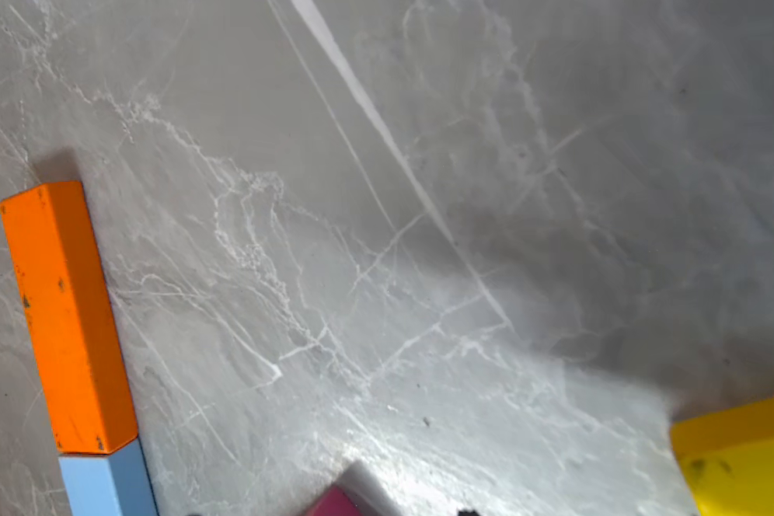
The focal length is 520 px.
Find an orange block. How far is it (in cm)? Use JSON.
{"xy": [47, 217], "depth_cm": 17.5}
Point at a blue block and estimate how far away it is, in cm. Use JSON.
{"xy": [109, 486], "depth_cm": 18.1}
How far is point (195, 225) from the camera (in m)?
0.17
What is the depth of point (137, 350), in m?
0.19
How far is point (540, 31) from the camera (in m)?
0.11
